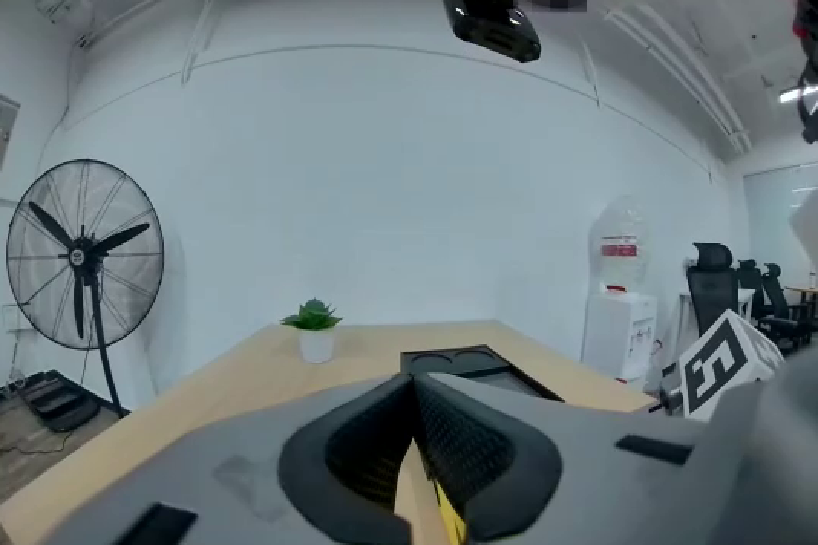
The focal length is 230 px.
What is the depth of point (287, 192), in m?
0.874
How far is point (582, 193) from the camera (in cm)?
106.9
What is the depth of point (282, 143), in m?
0.867
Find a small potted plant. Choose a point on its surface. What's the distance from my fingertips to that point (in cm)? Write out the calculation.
Where the fingertips would meet: at (421, 366), depth ≈ 11.0 cm
Small potted plant: at (314, 320), depth ≈ 53.7 cm
Ahead = object depth − fingertip depth = 53.7 − 11.0 = 42.7 cm
Right of the fingertips ≈ -23.0 cm
Down from the fingertips ≈ 9.5 cm
Total distance = √(ahead² + right² + down²) = √(42.7² + (-23.0)² + 9.5²) = 49.4 cm
